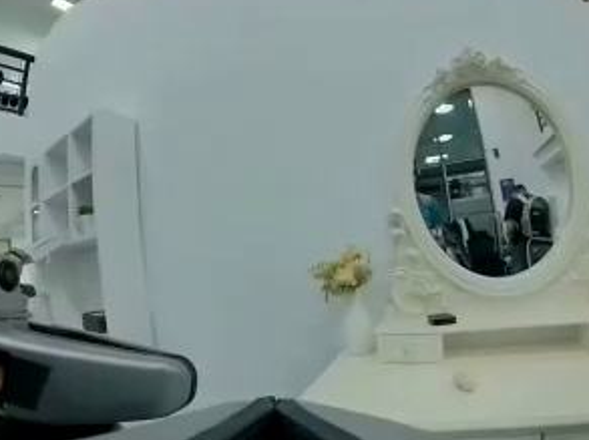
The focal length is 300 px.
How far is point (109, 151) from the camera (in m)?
1.36
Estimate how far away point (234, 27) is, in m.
1.15
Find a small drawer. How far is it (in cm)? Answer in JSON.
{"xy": [393, 346], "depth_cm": 75.8}
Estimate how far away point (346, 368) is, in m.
0.79
